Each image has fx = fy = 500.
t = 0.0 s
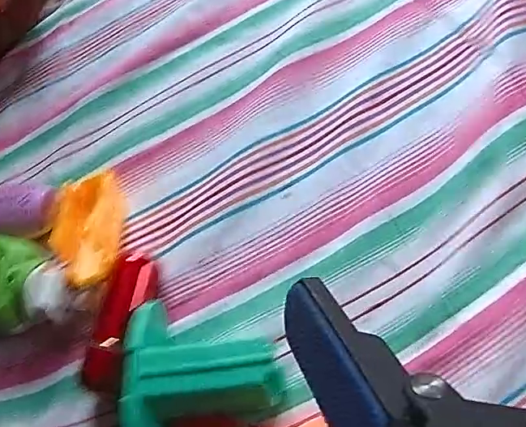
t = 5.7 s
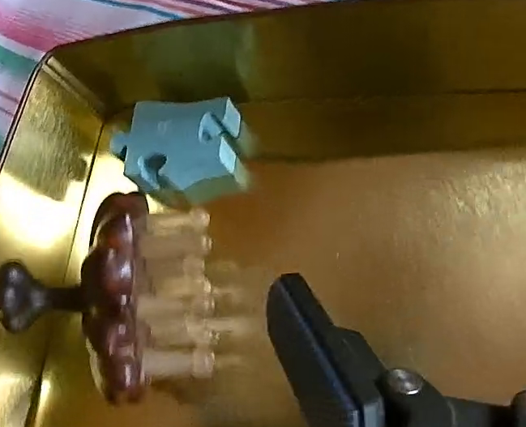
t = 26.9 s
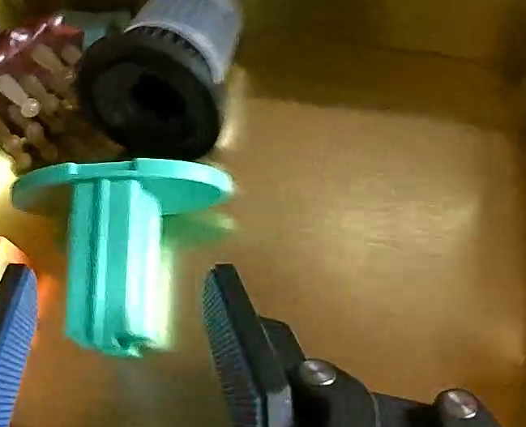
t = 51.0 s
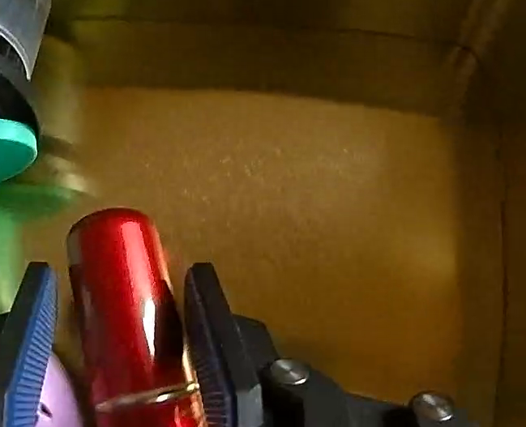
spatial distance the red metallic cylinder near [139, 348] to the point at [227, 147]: 0.070m
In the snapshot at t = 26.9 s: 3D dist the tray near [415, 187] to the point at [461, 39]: 0.070m
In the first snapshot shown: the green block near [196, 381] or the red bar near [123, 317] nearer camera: the green block
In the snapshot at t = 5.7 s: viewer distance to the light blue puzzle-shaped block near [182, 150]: 0.180m
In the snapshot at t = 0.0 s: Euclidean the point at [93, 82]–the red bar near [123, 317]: 0.190m
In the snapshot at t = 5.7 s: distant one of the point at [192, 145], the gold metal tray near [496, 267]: the point at [192, 145]
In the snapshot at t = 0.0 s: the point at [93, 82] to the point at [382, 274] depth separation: 0.114m
